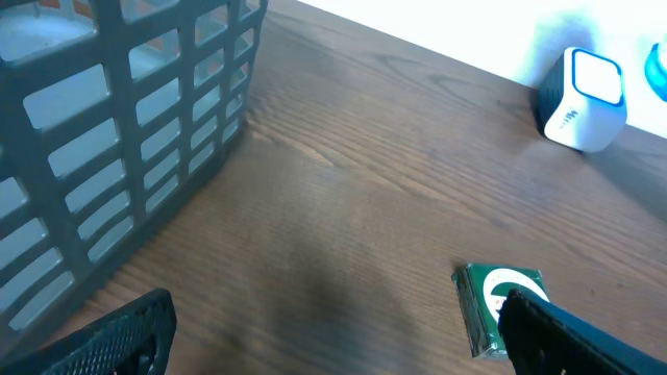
the depth at the point at column 487, row 323, in mm?
Answer:
~225 mm
Figure out whether the point at column 274, row 124 or the point at column 528, row 310 is nearer the camera.
Answer:
the point at column 528, row 310
Find which of the point at column 262, row 194 and the point at column 340, row 26 lies farther from the camera.
Answer:
the point at column 340, row 26
Depth to the point at column 392, row 17, please. [mm]
Answer:
~548 mm
Estimate the camera's range to the point at column 554, row 145. [mm]
Answer:
~456 mm
Say how far the point at column 262, row 194 is from the point at column 528, row 310. [mm]
Answer:
~229 mm
Could you work out the distance between the point at column 487, row 323 and the point at column 554, row 145, in mm?
Answer:
~338 mm
How far is it from the point at column 340, row 26 over to the point at column 274, row 124, in mm?
Answer:
~281 mm
